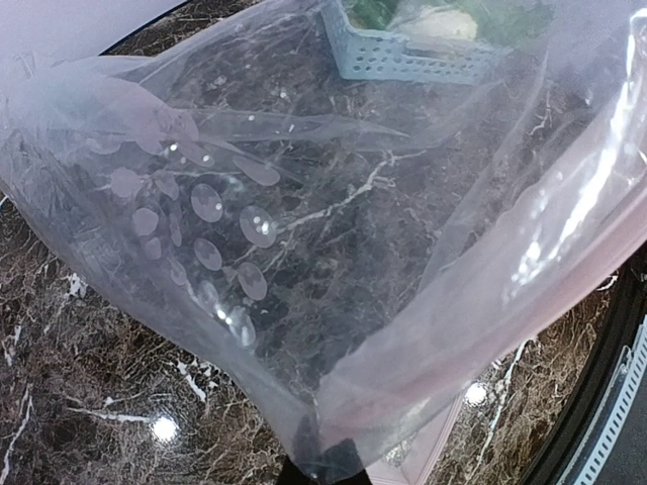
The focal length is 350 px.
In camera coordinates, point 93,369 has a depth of 25.0 centimetres.
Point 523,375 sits 29.0 centimetres from the camera.
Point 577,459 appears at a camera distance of 26.4 centimetres.
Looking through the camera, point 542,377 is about 29.1 centimetres away.
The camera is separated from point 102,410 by 24.1 centimetres.
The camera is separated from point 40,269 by 26.8 centimetres.
